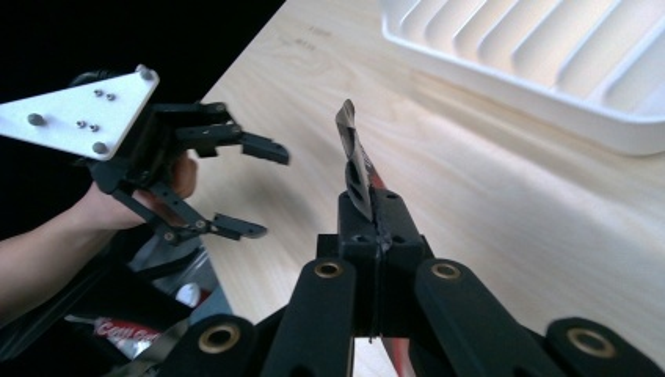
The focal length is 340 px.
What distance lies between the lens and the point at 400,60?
1.127ft

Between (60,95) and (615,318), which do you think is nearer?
(615,318)

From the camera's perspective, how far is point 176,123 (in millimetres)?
268

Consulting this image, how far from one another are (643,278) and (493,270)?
0.238 feet

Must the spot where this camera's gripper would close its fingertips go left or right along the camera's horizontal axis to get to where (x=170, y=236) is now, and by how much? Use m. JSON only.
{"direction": "left", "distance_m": 0.124}

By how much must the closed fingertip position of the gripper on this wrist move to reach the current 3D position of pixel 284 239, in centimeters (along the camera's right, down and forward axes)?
(-5.4, 4.3, 21.5)

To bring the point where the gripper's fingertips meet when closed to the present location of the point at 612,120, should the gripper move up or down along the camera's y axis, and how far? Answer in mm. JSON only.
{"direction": "up", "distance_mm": 42}

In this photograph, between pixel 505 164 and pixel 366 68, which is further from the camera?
pixel 366 68

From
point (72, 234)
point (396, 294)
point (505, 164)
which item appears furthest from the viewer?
point (72, 234)

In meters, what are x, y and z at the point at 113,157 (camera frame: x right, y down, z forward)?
(-0.150, -0.021, 0.233)

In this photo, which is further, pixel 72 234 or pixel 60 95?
pixel 72 234

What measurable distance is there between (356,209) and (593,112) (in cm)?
16.2

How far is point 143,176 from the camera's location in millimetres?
245

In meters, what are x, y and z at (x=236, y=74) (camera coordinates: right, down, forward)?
(-0.148, -0.176, 0.526)

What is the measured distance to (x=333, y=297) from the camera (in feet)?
0.205

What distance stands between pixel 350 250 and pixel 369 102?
0.285 m

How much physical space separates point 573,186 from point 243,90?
41.9 cm

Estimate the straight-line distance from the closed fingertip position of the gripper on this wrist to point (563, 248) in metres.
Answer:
0.160

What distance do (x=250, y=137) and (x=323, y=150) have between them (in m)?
0.098

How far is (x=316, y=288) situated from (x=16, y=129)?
228 mm

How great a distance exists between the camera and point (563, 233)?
0.674 ft

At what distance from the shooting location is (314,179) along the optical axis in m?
0.339

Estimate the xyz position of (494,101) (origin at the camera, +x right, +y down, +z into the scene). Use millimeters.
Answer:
(125, -67, 262)

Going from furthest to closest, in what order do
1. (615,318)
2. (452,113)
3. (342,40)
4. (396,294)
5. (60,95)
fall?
(342,40), (452,113), (60,95), (615,318), (396,294)

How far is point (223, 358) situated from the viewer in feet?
0.166

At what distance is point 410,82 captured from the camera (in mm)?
324

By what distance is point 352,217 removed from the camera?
90 millimetres
